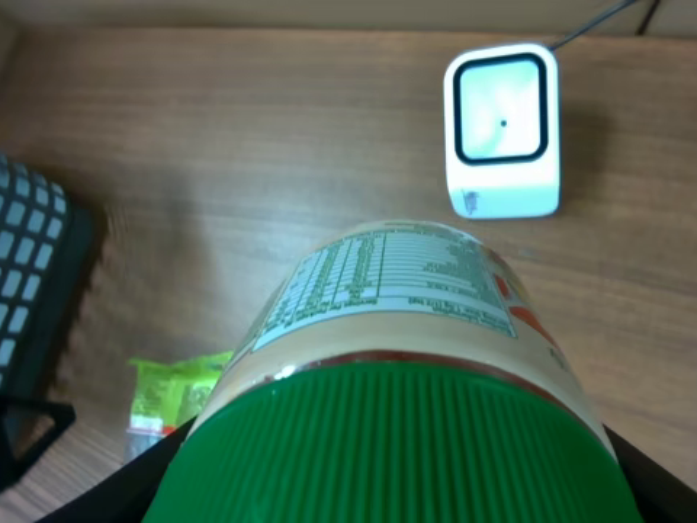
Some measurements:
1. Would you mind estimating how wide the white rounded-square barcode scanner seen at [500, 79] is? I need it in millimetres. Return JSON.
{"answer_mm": 88}
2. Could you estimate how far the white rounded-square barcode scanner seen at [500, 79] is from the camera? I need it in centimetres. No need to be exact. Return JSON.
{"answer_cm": 37}
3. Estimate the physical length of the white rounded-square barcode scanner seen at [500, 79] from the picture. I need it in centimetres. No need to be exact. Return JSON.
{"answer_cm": 14}
